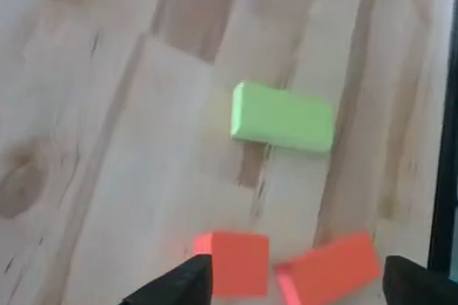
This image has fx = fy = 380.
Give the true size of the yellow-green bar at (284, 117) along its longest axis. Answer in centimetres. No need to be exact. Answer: around 6 centimetres
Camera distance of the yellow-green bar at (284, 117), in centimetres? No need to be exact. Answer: around 22 centimetres
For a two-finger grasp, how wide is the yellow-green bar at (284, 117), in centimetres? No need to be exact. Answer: around 3 centimetres
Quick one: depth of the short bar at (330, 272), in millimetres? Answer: around 213 millimetres
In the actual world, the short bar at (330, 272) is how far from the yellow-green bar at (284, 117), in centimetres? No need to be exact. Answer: around 9 centimetres
